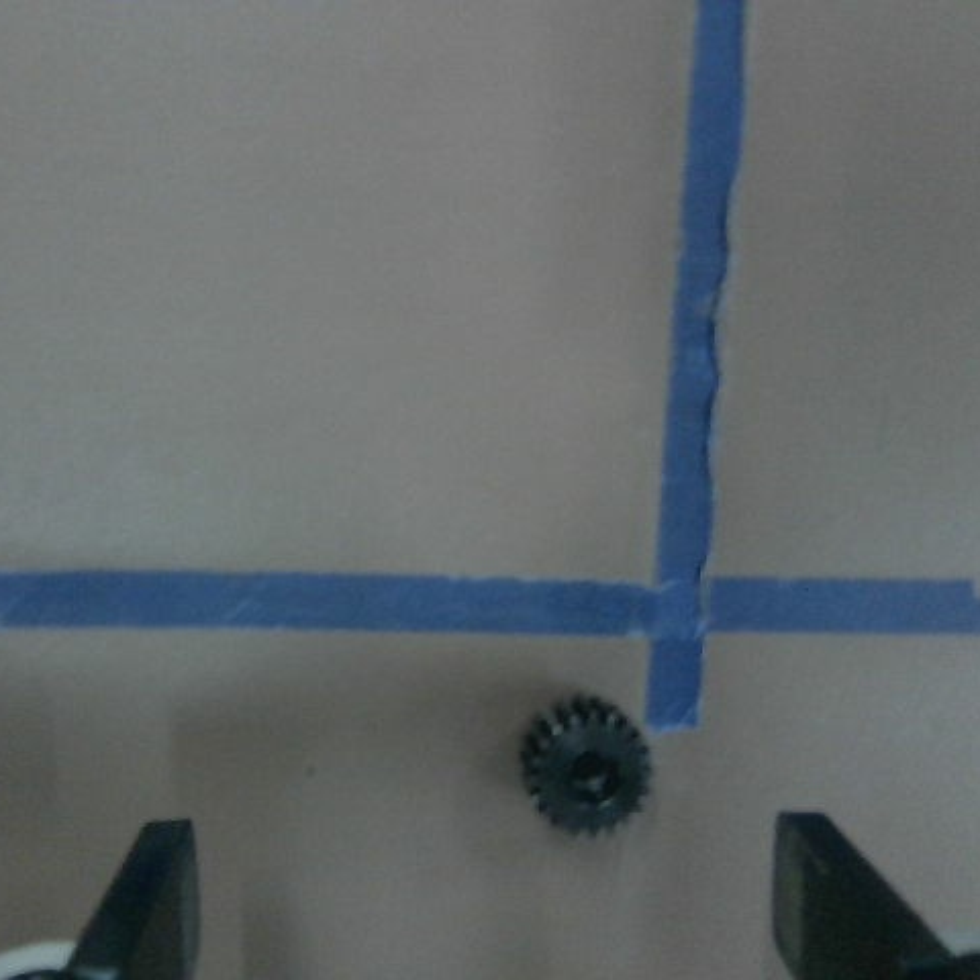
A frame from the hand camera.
Query: Would a ruler show the small black bearing gear as wider than 40 millimetres?
Result: no
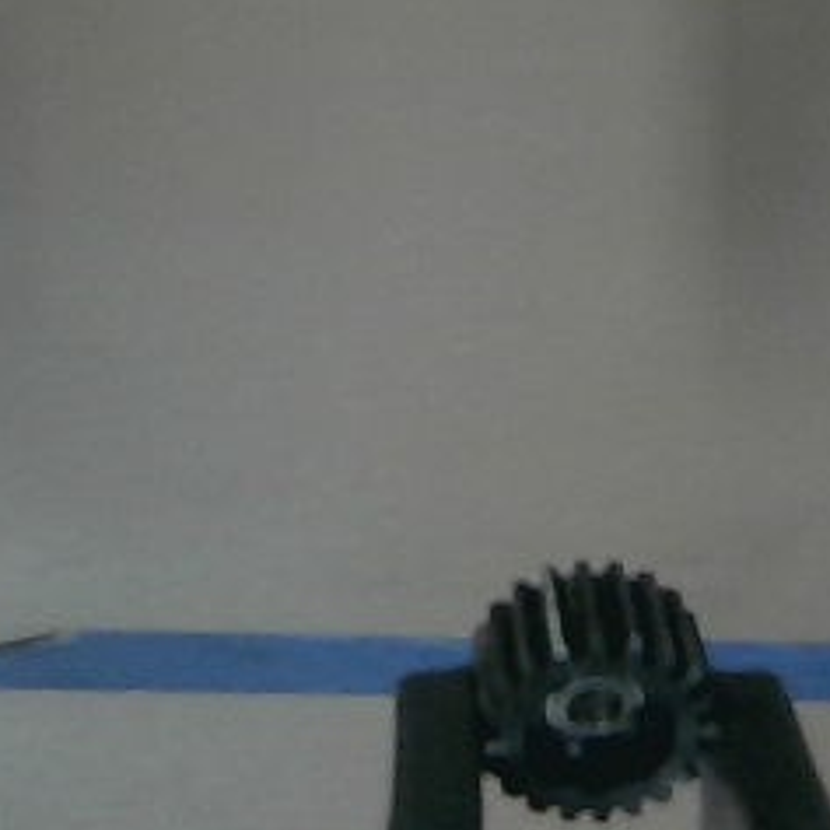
Query: Would a ruler show the black toothed bearing gear as wider than 30 millimetres?
Result: no
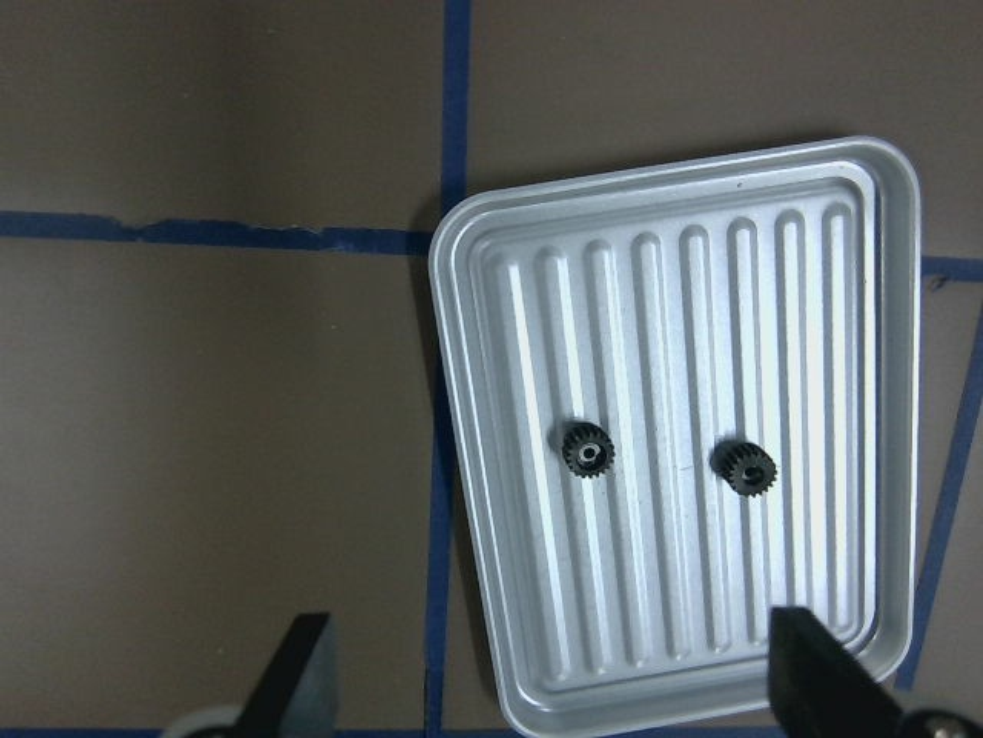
Query: Would a ruler show the ribbed silver tray as wider than 500 millimetres?
Result: no
